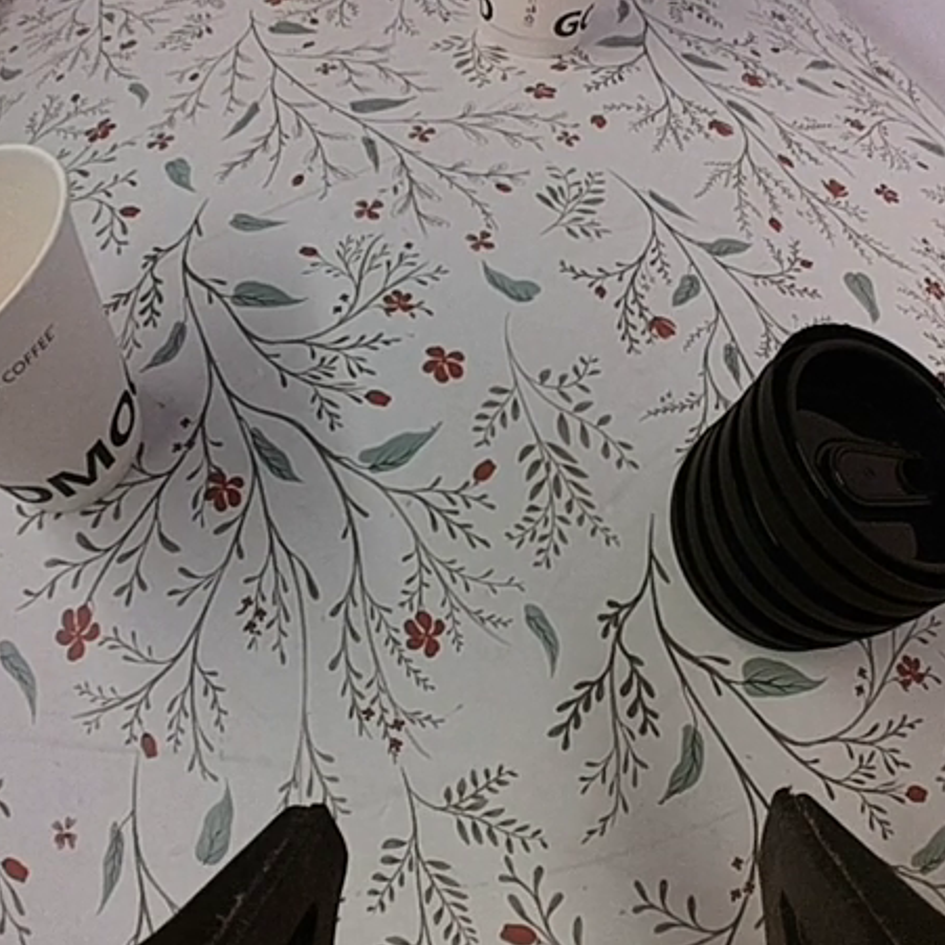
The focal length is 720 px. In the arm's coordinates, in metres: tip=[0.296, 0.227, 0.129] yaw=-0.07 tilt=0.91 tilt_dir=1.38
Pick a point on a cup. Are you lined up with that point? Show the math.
Cup: pixel (537, 17)
Where the gripper would land, going straight down: (485, 821)
Error right in the image: about 0.020 m
Error up in the image: about 0.393 m
Image right, in the arm's axes = (cos(yaw), sin(yaw)) = (cos(-0.07), sin(-0.07)) = (0.998, -0.070)
Image up, in the arm's axes = (-sin(yaw), cos(yaw)) = (0.070, 0.998)
Move = error right * image right + error up * image up = 0.020 * (0.998, -0.070) + 0.393 * (0.070, 0.998) = (0.047, 0.391) m
Goal = tip + move = (0.296, 0.227) + (0.047, 0.391) = (0.343, 0.618) m
Distance to move = sqrt(0.047^2 + 0.391^2) = 0.394 m
Lined up (within 0.02 m)? 0.394 >= 0.02, so no
